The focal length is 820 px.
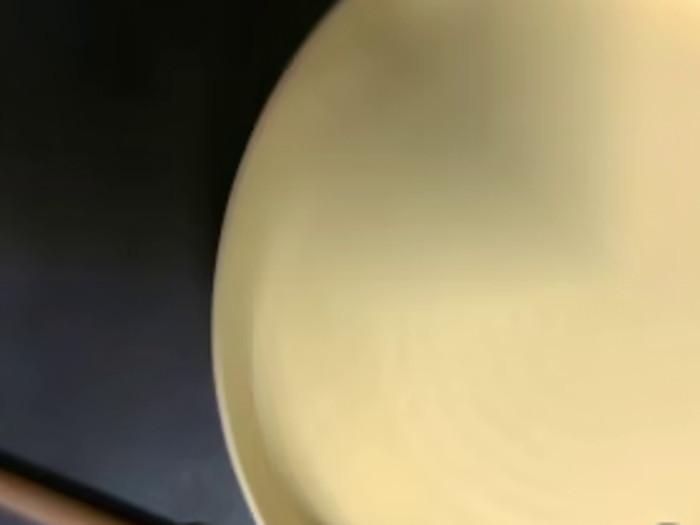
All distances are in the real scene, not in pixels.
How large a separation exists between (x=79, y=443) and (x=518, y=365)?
0.096 m

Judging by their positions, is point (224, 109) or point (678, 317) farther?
point (678, 317)

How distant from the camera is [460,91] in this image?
0.586ft

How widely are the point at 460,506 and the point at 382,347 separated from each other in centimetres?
4.2

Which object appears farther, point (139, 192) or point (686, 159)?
point (686, 159)

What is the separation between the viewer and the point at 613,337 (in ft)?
0.629

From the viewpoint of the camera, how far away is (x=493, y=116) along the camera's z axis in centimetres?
18.1

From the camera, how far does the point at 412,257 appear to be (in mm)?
179

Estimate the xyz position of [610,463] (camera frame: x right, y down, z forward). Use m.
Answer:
(0.064, 0.049, 0.193)

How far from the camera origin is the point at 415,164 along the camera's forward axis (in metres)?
0.178

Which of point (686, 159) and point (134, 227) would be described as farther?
point (686, 159)

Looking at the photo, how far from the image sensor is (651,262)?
0.193 meters

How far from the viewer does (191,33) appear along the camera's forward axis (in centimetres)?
17.0

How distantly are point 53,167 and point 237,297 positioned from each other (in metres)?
0.044

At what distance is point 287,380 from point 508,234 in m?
0.059

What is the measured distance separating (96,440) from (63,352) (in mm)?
19

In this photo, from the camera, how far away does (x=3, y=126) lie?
0.536 feet

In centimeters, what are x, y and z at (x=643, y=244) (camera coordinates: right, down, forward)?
(7.1, -0.4, 19.2)

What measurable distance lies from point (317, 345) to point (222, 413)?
24 mm

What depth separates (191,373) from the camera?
17.4cm

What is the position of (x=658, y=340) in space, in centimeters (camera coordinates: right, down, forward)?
(7.6, 1.9, 19.4)
